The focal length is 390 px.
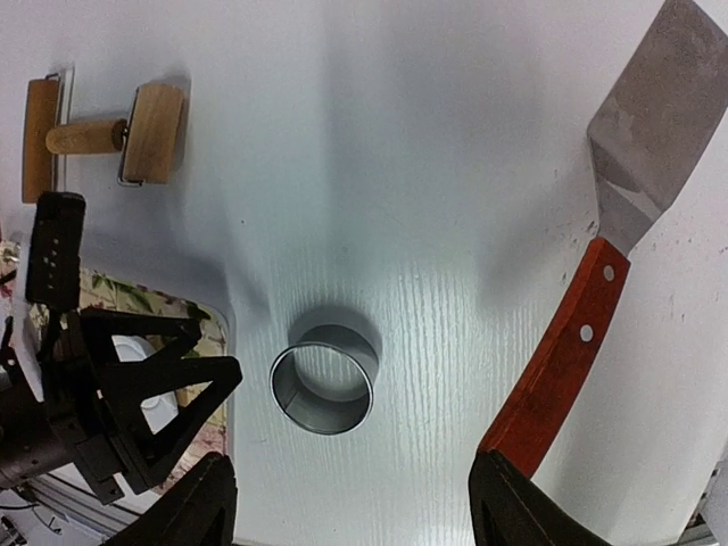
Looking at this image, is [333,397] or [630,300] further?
[333,397]

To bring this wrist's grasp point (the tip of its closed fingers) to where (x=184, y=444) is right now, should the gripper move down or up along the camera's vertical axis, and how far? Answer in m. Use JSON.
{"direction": "down", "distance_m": 0.035}

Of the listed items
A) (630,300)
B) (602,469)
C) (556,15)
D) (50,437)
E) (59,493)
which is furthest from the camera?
(59,493)

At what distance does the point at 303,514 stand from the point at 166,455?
172 millimetres

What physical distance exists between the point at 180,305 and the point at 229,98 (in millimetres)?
144

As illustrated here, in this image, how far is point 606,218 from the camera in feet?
0.620

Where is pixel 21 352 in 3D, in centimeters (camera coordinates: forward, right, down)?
(12.9, -15.0, 3.5)

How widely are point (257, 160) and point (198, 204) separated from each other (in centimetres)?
5.1

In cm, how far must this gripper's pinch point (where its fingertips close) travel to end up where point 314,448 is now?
18.8

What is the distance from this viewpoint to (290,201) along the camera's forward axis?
0.738ft

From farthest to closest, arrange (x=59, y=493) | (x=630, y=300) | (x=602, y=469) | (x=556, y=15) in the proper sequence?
(x=59, y=493)
(x=602, y=469)
(x=630, y=300)
(x=556, y=15)

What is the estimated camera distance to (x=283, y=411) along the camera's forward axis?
219 mm

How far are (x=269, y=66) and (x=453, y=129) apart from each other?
0.115 m

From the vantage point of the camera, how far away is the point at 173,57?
0.218m

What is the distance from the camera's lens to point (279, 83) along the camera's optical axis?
210mm

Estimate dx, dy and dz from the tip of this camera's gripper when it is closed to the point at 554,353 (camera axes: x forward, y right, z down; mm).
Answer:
(43, 75, -21)

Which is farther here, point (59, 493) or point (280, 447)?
point (59, 493)

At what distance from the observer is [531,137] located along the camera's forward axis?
189 millimetres

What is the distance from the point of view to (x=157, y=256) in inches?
10.01

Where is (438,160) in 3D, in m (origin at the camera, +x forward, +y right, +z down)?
(0.203, 0.045, -0.061)

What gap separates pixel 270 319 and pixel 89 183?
186mm

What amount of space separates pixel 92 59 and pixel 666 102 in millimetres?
403

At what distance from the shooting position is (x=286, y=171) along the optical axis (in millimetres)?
222

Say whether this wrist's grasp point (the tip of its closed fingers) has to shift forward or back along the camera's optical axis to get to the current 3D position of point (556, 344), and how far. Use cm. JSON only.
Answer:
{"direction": "forward", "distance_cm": 4.4}

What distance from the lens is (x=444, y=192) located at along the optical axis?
0.206m

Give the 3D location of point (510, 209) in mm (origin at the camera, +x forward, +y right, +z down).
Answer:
(201, 84, -35)
